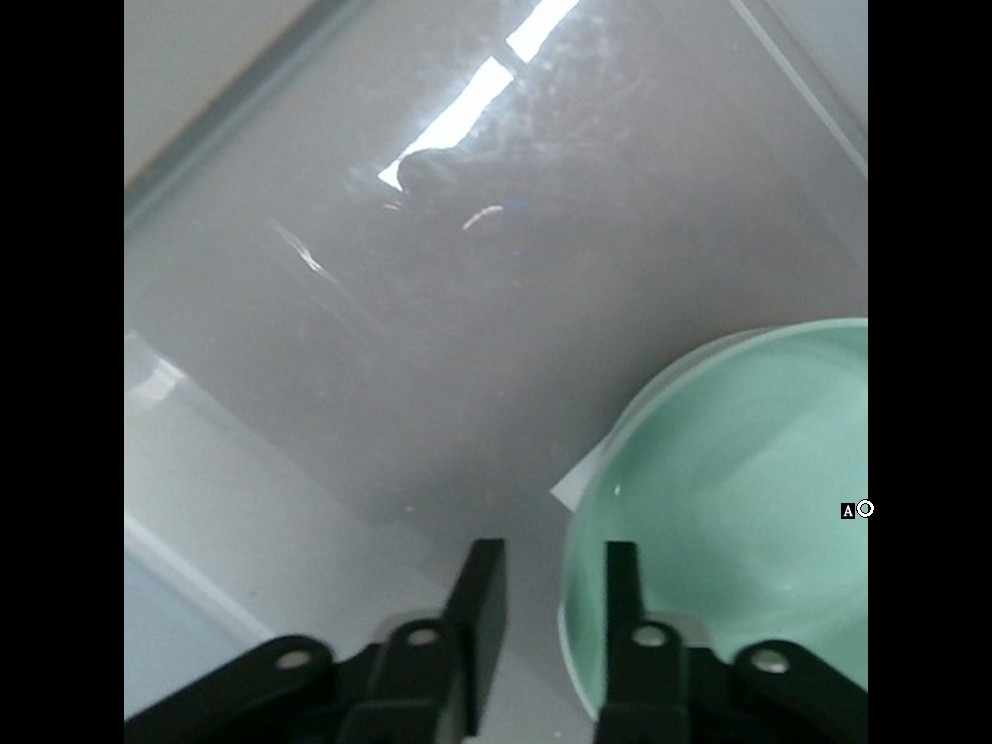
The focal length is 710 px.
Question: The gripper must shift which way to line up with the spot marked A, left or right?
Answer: Right, judging by the image.

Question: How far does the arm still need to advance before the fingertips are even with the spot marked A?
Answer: 3.9 centimetres along the approach axis.

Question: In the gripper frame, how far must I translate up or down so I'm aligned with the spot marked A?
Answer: Shift 0.3 centimetres up to line up.

